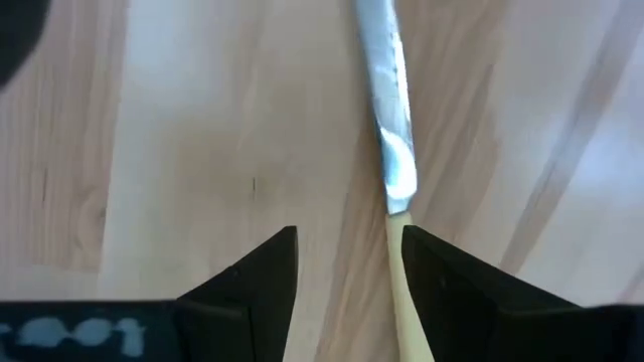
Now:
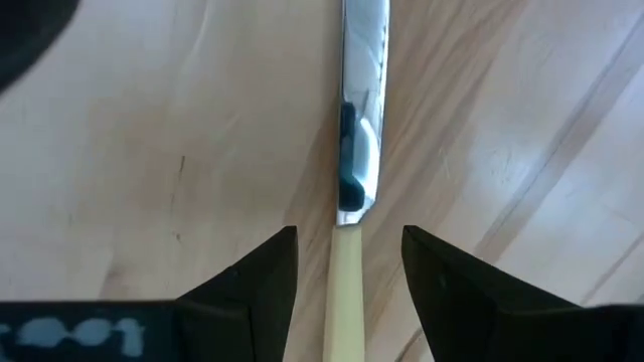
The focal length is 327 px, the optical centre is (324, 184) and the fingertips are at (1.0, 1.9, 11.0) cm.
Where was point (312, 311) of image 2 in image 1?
[378, 304]
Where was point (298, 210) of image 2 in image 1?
[353, 205]
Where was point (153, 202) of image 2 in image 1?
[232, 214]
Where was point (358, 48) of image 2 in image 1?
[378, 63]
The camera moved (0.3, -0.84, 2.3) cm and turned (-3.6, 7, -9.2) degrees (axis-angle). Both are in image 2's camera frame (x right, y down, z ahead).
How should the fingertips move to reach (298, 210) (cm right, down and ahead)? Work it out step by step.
In image 1: (353, 205)
Lens distortion: small
Corrected for the turn = (353, 205) rotated by (3.6, -7, 9.2) degrees = (311, 186)
Parallax in y = 186 - 210 = -24 px
Pixels from centre = 186 - 184 = 2 px
Depth = (focal length * move down - pixels from centre * move ahead) / parallax = (327 * (-0.84) - 2 * 2.3) / (-24) = (-274.68 - 4.6) / (-24) = -279.28 / (-24) = 11.6 cm
Right of the camera = (x - centre x) * depth / focal length = (298 - 324) * 11.6 / 327 = -0.9 cm
Down from the camera = (y - centre y) * depth / focal length = (210 - 184) * 11.6 / 327 = 0.9 cm
From the fingertips = (right, down, depth) - fingertips = (-0.9, 0.9, 11.6) - (1.0, 1.9, 11.0) = (-1.9, -1.0, 0.6) cm
Between the fingers? maybe
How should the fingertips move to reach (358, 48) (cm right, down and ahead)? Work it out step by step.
In image 1: (378, 63)
Lens distortion: small
Corrected for the turn = (378, 63) rotated by (3.6, -7, 9.2) degrees = (359, 49)
Parallax in x = 359 - 358 = 1 px, too small to triangulate
Depth: about 10.3 cm
Right of the camera = (x - centre x) * depth / focal length = (358 - 324) * 10.3 / 327 = 1.1 cm
Down from the camera = (y - centre y) * depth / focal length = (48 - 184) * 10.3 / 327 = -4.3 cm
From the fingertips = (right, down, depth) - fingertips = (1.1, -4.3, 10.3) - (1.0, 1.9, 11.0) = (0.1, -6.2, -0.7) cm
Between the fingers? no
